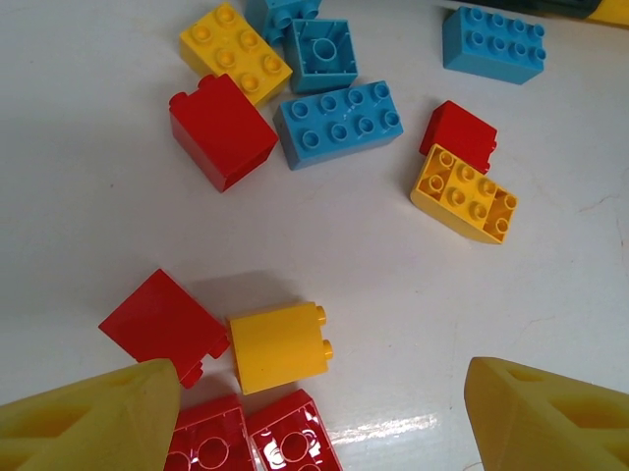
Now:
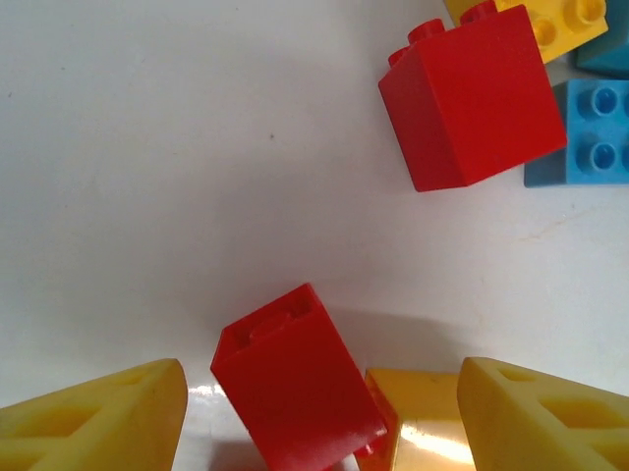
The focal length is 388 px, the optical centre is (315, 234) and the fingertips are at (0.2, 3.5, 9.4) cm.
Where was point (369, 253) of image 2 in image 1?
[201, 240]
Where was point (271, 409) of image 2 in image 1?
[144, 340]
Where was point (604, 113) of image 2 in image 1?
[302, 116]
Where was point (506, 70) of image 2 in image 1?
[228, 109]
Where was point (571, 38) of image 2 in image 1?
[273, 81]
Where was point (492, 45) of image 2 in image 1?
[216, 98]
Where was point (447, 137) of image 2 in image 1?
[207, 154]
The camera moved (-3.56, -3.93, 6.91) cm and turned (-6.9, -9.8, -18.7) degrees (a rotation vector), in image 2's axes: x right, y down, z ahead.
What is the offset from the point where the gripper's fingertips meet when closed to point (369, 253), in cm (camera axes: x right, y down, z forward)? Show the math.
In image 1: (201, 240)
Lens distortion: small
With the camera's turn undone = (201, 240) rotated by (6.9, 9.8, 18.7) degrees = (280, 169)
Parallax in x = 280 - 369 = -89 px
Pixels from centre = 280 - 315 = -35 px
Depth = (focal length · move right - pixels from centre · move ahead) / parallax = (388 · (-3.56) - (-35) · 6.91) / (-89) = (-1381.28 - (-241.85)) / (-89) = -1139.43 / (-89) = 12.8 cm
Right of the camera = (x - centre x) · depth / focal length = (369 - 315) · 12.8 / 388 = 1.8 cm
Down from the camera = (y - centre y) · depth / focal length = (253 - 234) · 12.8 / 388 = 0.6 cm
From the fingertips = (right, down, depth) - fingertips = (1.8, 0.6, 12.8) - (0.2, 3.5, 9.4) = (1.6, -2.9, 3.4) cm
Would the fingertips close on that exact spot? no
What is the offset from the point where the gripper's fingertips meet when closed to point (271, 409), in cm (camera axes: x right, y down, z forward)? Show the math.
In image 1: (144, 340)
Lens distortion: small
With the camera's turn undone = (144, 340) rotated by (6.9, 9.8, 18.7) degrees = (204, 242)
Parallax in y = 242 - 409 = -167 px
Pixels from centre = 242 - 234 = 8 px
Depth = (focal length · move down - pixels from centre · move ahead) / parallax = (388 · (-3.93) - 8 · 6.91) / (-167) = (-1524.84 - 55.28) / (-167) = -1580.12 / (-167) = 9.5 cm
Right of the camera = (x - centre x) · depth / focal length = (271 - 315) · 9.5 / 388 = -1.1 cm
Down from the camera = (y - centre y) · depth / focal length = (409 - 234) · 9.5 / 388 = 4.3 cm
From the fingertips = (right, down, depth) - fingertips = (-1.1, 4.3, 9.5) - (0.2, 3.5, 9.4) = (-1.3, 0.8, 0.1) cm
Would the fingertips close on that exact spot? yes
